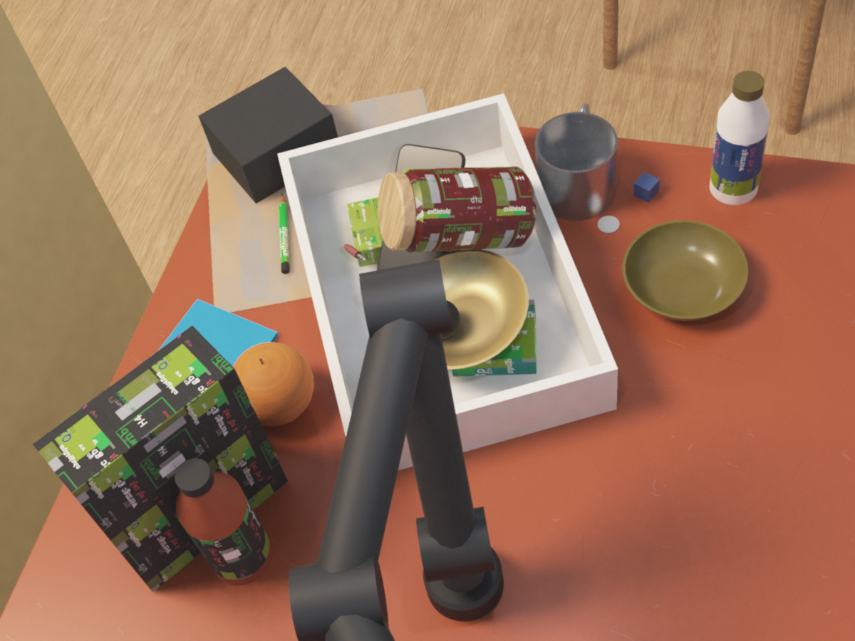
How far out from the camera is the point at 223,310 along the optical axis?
1.282m

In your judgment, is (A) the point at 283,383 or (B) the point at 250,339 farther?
(B) the point at 250,339

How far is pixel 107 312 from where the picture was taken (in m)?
1.842

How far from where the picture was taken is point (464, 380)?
1.199m

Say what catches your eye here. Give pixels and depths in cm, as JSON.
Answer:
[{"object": "mug", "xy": [576, 152], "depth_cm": 133.7}, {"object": "plug", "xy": [354, 252], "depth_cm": 126.4}]

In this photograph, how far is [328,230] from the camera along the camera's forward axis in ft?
4.371

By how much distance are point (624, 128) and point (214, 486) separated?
4.785ft

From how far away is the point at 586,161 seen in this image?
52.95 inches

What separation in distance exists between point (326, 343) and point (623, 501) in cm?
32.1

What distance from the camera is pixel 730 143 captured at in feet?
3.992

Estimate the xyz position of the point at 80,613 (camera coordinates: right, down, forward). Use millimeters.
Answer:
(-325, 274, 1109)

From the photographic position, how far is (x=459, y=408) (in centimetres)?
109.9

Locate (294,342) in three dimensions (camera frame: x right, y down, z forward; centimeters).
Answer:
(-14.1, 2.4, 125.5)

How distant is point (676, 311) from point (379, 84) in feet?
4.321

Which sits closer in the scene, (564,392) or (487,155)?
(564,392)

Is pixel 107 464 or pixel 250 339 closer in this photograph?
pixel 107 464

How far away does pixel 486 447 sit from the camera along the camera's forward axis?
1.158m

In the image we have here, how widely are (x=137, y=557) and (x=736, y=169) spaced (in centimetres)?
71.4
